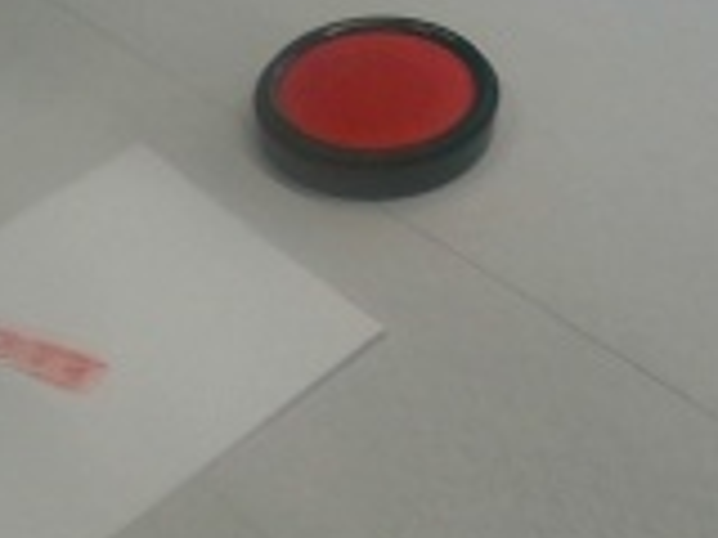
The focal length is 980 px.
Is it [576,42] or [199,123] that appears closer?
[199,123]

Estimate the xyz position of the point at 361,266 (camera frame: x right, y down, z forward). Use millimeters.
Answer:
(0, 0, 259)

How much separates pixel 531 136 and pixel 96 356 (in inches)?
5.47

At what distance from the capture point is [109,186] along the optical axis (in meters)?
0.28

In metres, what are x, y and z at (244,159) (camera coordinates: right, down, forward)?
(-0.034, -0.032, 0.289)

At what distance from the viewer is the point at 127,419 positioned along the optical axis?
226 millimetres

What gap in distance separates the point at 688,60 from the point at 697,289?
3.58 inches

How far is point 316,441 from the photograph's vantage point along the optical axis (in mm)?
223

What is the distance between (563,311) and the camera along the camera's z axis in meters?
0.25

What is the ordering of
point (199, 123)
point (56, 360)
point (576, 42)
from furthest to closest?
point (576, 42), point (199, 123), point (56, 360)

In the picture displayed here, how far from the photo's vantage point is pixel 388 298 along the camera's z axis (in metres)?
0.25

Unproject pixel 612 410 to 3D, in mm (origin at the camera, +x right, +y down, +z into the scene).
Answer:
(55, 32, 230)

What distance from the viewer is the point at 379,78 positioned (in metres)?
0.29

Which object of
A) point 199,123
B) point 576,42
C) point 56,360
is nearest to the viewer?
point 56,360

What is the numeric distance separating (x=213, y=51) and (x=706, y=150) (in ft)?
0.49

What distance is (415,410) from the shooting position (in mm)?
229

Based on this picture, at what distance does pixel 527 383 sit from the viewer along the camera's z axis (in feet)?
0.77

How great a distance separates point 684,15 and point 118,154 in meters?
0.18

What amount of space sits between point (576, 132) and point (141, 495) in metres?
0.16

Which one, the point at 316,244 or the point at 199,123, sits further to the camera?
the point at 199,123

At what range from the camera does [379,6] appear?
13.38 inches

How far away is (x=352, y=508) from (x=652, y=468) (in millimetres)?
64

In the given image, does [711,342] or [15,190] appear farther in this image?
[15,190]
